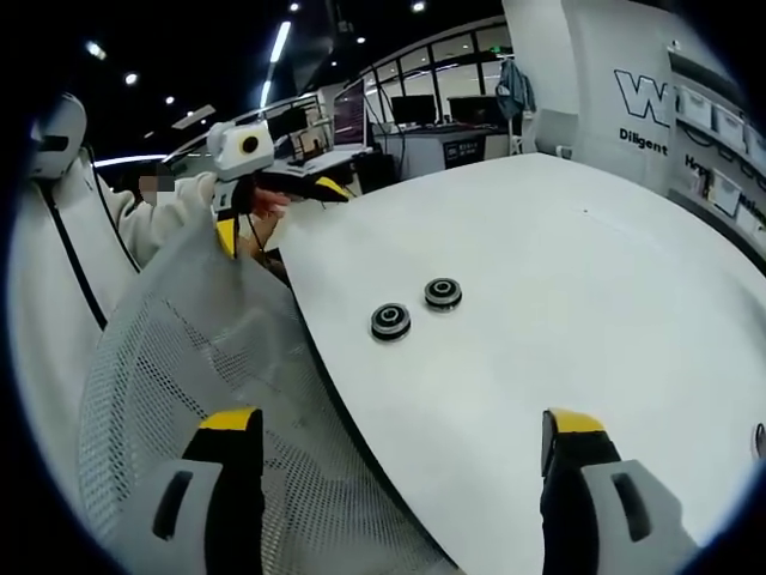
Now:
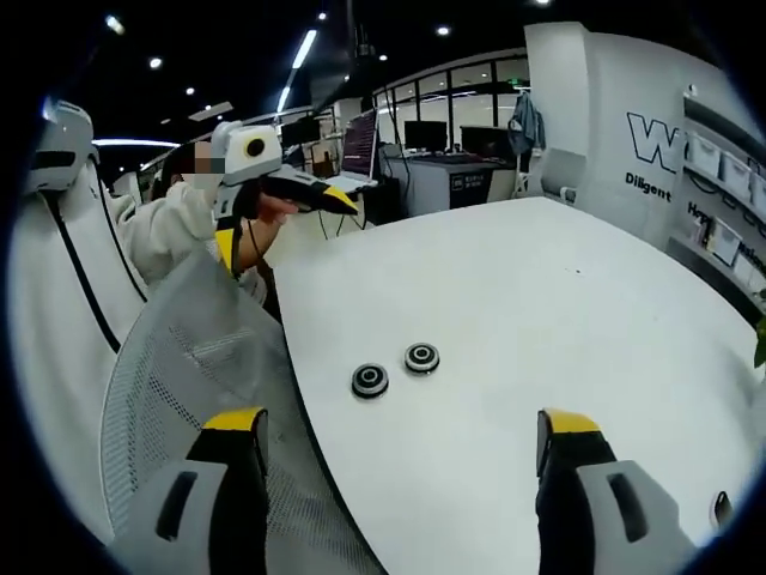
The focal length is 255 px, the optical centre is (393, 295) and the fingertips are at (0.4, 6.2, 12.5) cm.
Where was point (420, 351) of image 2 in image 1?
[441, 285]
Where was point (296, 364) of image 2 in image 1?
[309, 321]
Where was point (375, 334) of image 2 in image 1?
[389, 279]
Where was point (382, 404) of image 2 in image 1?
[405, 345]
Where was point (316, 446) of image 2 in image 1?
[339, 404]
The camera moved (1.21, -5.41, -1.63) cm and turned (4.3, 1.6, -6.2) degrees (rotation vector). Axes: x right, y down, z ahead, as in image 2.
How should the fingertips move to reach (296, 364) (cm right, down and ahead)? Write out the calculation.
In image 1: (309, 321)
Lens distortion: too large to triangulate
Depth ≈ 33.0 cm
Right of the camera ≈ -13.7 cm
Down from the camera ≈ 9.8 cm
Offset = (right, down, depth) - fingertips = (-13.7, 9.8, 33.0) - (0.4, 6.2, 12.5) = (-14.1, 3.6, 20.5) cm
Between the fingers? no
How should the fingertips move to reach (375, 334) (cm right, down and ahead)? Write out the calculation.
In image 1: (389, 279)
Lens distortion: small
With the camera's turn undone = (389, 279) rotated by (-4.3, -1.6, 6.2) degrees = (383, 297)
Parallax in y = 297 - 334 = -37 px
Pixels from centre = 297 - 295 = 2 px
Depth = (focal length × move down - pixels from centre × move ahead) / parallax = (255 × (-5.41) - 2 × (-1.63)) / (-37) = (-1379.55 - (-3.26)) / (-37) = -1376.29 / (-37) = 37.2 cm
Right of the camera ≈ -2.8 cm
Down from the camera ≈ 5.9 cm
Offset = (right, down, depth) - fingertips = (-2.8, 5.9, 37.2) - (0.4, 6.2, 12.5) = (-3.2, -0.3, 24.7) cm
Between the fingers? no
